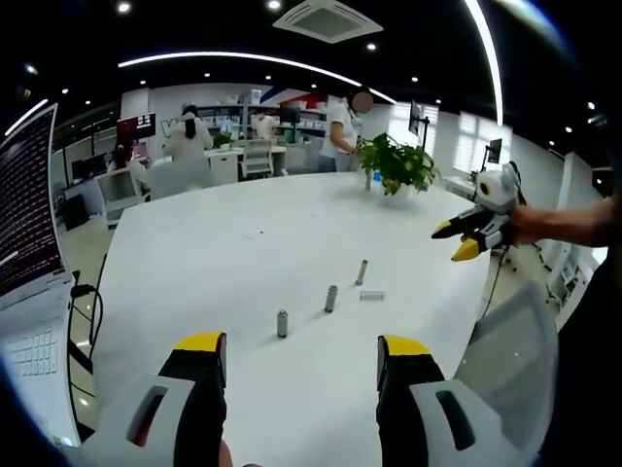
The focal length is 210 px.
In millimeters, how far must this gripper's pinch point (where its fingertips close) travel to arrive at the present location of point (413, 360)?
62

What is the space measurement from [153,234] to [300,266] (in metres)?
0.496

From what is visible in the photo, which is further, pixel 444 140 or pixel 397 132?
pixel 397 132

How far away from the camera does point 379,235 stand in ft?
2.073

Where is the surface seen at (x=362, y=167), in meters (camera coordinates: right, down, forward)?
(0.279, -0.373, 0.948)

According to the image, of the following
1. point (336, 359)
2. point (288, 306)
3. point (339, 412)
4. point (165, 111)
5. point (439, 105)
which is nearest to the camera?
point (339, 412)

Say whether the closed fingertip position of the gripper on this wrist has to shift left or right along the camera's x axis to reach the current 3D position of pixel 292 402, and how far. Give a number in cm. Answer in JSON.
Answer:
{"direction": "left", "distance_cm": 2.2}

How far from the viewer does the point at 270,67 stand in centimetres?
426.2

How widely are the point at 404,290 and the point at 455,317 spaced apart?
13.8cm

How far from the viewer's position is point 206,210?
0.717m

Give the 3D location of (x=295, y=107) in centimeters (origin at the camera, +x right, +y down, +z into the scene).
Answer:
(-21.1, -283.1, 362.6)

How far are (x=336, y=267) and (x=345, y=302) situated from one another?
11.3cm

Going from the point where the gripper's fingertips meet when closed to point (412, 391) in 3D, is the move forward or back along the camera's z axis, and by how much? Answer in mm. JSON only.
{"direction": "back", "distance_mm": 64}

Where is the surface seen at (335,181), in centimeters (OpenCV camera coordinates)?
(18.9, -39.1, 125.9)

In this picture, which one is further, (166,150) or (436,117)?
(436,117)

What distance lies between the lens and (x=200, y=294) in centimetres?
35.8

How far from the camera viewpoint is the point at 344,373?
24.9 cm

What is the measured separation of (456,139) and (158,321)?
6.354 metres

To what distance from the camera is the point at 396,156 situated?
74.0 cm

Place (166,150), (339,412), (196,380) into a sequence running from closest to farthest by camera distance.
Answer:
(196,380), (339,412), (166,150)

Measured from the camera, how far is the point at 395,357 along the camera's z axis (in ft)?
0.254

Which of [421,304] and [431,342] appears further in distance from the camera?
[421,304]

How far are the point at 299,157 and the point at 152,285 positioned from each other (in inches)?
119.51

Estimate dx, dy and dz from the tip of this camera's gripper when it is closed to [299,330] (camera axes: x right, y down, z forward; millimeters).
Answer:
(-14, 84, 199)

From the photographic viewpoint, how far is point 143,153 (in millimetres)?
2103

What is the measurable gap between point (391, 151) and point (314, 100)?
6321mm

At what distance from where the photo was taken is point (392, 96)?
15.744 feet
